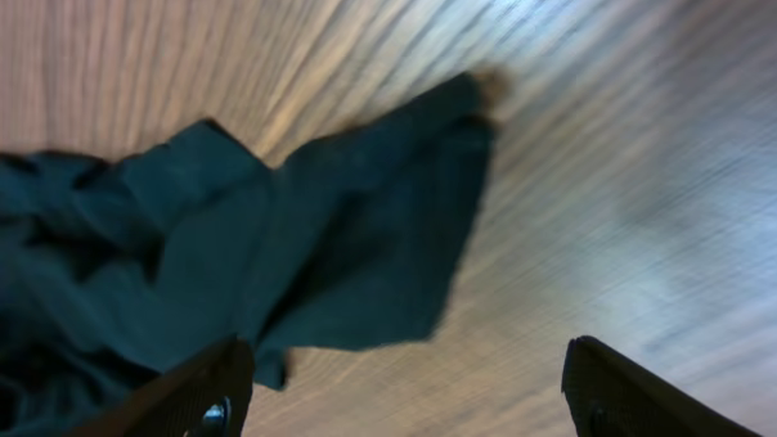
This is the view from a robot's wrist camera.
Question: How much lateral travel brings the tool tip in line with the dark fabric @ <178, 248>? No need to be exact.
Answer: 5 in left

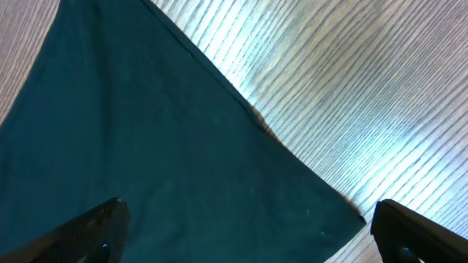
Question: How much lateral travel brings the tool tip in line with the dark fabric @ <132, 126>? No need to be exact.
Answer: 6 in left

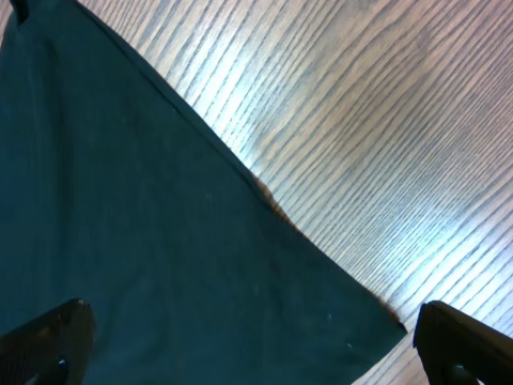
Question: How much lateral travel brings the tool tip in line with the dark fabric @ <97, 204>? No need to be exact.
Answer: 6 in left

